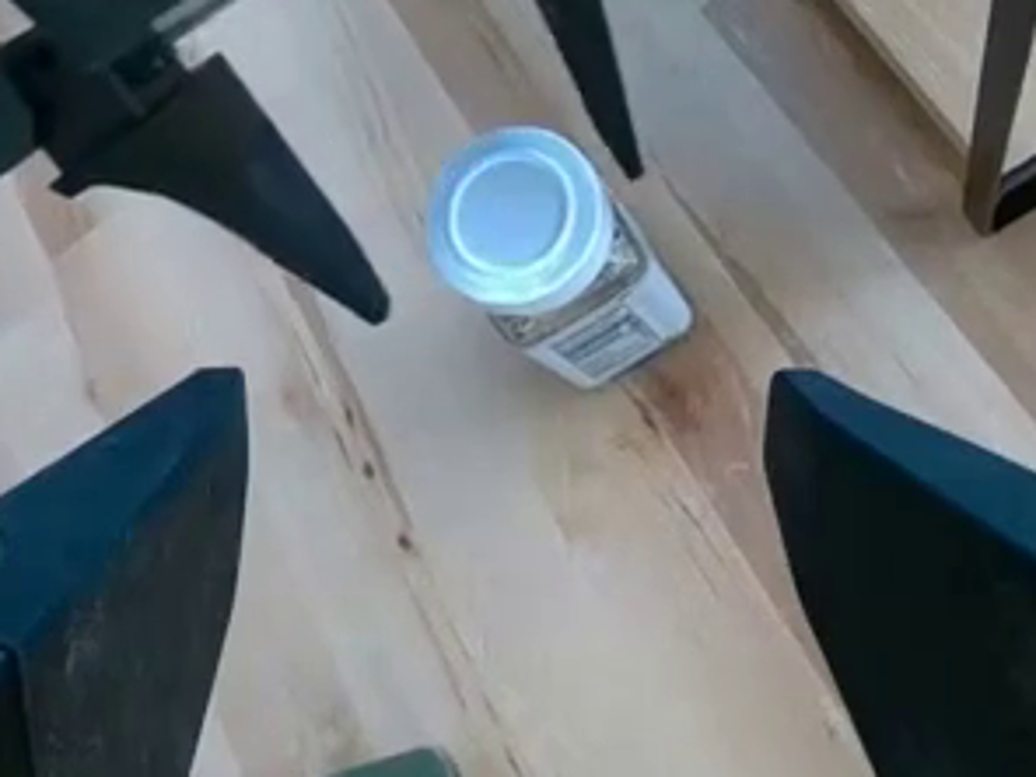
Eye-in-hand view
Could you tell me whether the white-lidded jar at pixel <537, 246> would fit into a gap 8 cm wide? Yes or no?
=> Yes.
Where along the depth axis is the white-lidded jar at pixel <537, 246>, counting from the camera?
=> 10.6 in.
